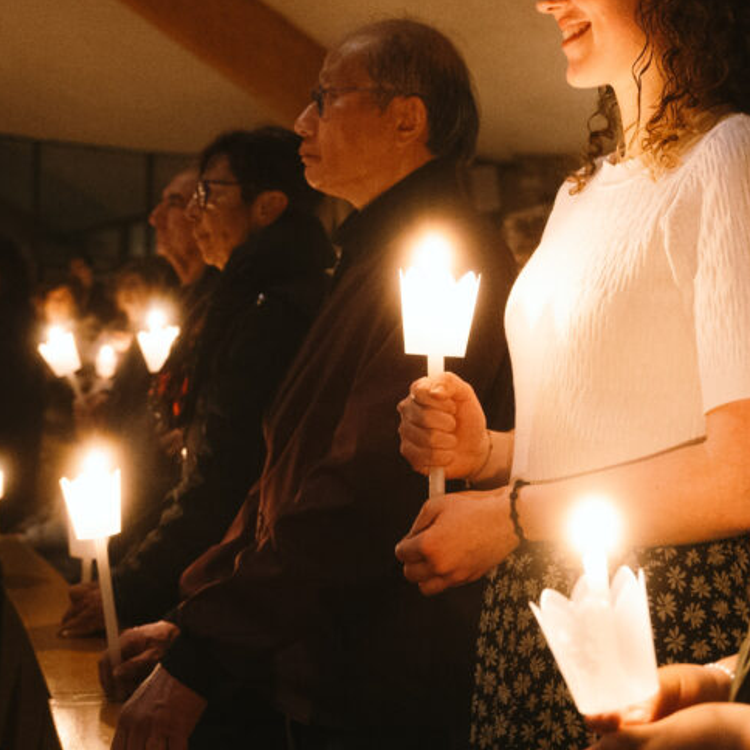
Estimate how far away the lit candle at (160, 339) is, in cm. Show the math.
Edges: (168, 310), (146, 368)
Actual size ≈ 14.7 cm
Size in the image = sqrt((168 - 146)^2 + (368 - 310)^2) = 62 px
Focal length ≈ 1330 px
Depth = focal length * actual size / size in the image = 1330 * 14.7 / 62 = 315.3 cm
